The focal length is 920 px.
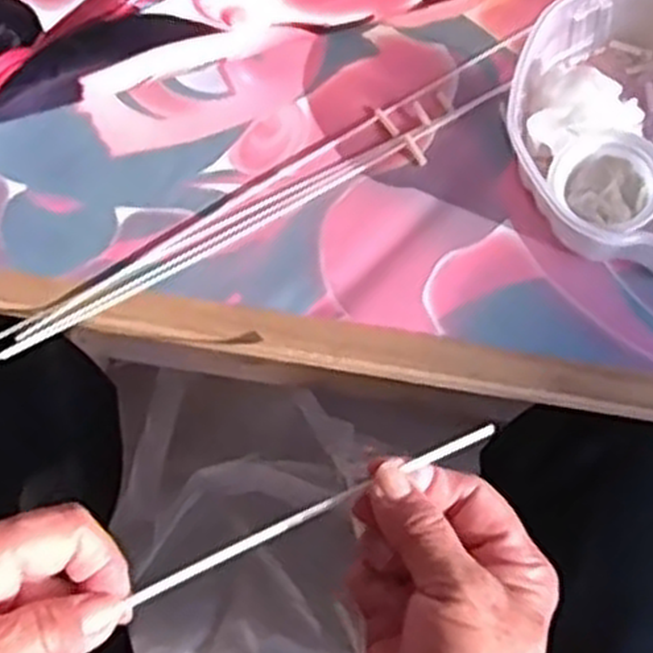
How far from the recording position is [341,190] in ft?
1.48

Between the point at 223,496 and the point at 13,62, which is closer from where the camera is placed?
the point at 13,62

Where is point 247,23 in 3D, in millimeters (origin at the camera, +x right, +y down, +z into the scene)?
(-38, -148, 451)

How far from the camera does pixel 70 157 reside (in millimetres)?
469

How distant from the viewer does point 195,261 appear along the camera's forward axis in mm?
445

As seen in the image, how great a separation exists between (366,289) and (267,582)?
20.99 inches

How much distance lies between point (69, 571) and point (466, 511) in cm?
14.6

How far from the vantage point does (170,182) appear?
18.04 inches

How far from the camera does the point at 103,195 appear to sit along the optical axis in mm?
458

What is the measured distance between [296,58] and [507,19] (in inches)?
4.66

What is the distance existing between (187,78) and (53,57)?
0.217ft

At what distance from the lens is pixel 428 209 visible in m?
0.45

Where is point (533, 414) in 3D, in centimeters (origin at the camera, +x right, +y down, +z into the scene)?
(11.8, 5.0, 51.7)

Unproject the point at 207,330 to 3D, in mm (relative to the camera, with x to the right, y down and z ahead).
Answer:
(-53, 1, 435)

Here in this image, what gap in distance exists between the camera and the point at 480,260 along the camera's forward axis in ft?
1.43

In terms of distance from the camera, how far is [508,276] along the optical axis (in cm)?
43.2

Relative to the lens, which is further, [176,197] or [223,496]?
[223,496]

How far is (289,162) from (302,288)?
2.66 inches

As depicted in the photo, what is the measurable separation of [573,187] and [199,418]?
59.6 cm

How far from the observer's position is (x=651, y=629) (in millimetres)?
391
